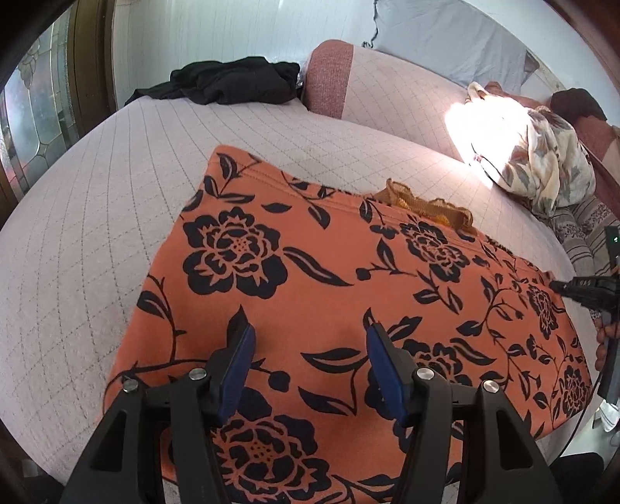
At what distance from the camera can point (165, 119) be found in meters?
0.35

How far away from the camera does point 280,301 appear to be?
0.14 meters

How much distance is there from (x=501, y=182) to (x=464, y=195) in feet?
0.74

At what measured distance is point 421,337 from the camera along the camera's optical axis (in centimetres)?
14.6

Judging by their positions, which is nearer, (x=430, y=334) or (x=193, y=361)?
(x=193, y=361)

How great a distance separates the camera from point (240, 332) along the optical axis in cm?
10.6

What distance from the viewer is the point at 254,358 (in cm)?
12.1

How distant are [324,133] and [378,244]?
0.31 meters

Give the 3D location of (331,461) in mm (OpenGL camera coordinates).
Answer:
(12, -100, -91)

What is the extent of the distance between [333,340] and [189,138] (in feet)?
1.21

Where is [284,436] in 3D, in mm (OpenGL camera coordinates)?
(-12, -86, -97)

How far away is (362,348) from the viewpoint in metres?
0.14

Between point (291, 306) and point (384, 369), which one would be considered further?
point (291, 306)

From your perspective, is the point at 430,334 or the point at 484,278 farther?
the point at 484,278

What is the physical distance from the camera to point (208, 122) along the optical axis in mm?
352

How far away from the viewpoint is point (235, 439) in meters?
0.09

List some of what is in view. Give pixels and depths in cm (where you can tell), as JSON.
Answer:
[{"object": "quilted bedspread", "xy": [97, 202]}, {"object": "black garment", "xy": [233, 81], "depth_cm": 37.4}, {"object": "orange floral garment", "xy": [329, 279], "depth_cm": 16.2}]

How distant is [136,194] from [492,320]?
391mm
